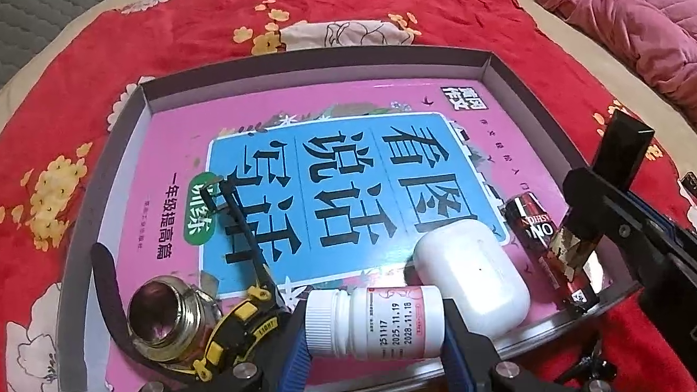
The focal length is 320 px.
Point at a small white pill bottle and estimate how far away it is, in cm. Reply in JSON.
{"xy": [370, 323], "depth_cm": 9.8}
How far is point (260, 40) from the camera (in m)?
0.264
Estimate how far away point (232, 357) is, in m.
0.097
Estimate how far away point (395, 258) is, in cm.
15.9
